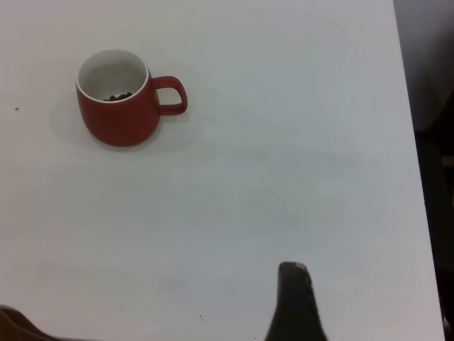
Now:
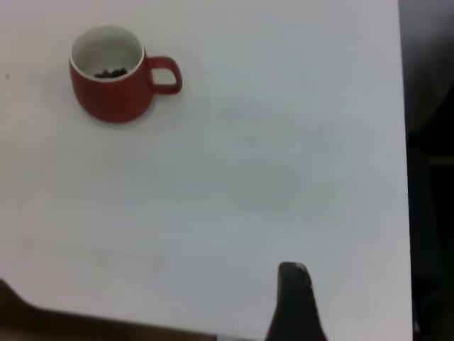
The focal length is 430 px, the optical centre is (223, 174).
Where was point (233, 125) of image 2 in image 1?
[241, 140]
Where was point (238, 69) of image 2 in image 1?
[242, 86]
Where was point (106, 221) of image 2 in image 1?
[119, 243]
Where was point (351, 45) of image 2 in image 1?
[351, 55]
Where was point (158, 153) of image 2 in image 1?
[168, 172]
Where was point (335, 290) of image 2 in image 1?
[358, 299]
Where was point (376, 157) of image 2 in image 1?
[387, 162]
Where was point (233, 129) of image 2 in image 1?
[241, 144]
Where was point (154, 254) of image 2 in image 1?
[169, 273]
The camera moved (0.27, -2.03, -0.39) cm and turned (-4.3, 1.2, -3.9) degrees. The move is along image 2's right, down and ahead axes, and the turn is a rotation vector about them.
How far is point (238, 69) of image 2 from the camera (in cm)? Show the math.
Match in image 1: (242, 86)
Lens distortion: small
With the camera's turn undone = (242, 86) rotated by (4.3, -1.2, 3.9) degrees = (240, 53)
Shift in y = 53 - 69 = -16 px
Pixels from centre = 53 - 174 = -121 px
Depth = (focal length · move down - pixels from centre · move ahead) / shift = (430 · (-2.03) - (-121) · (-0.39)) / (-16) = (-872.9 - 47.19) / (-16) = -920.09 / (-16) = 57.5 cm
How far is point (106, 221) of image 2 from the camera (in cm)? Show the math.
Match in image 1: (119, 243)
Lens distortion: small
With the camera's turn undone = (119, 243) rotated by (4.3, -1.2, 3.9) degrees = (107, 203)
Shift in y = 203 - 221 = -18 px
Pixels from centre = 203 - 174 = 29 px
Depth = (focal length · move down - pixels from centre · move ahead) / shift = (430 · (-2.03) - 29 · (-0.39)) / (-18) = (-872.9 - (-11.31)) / (-18) = -861.59 / (-18) = 47.9 cm
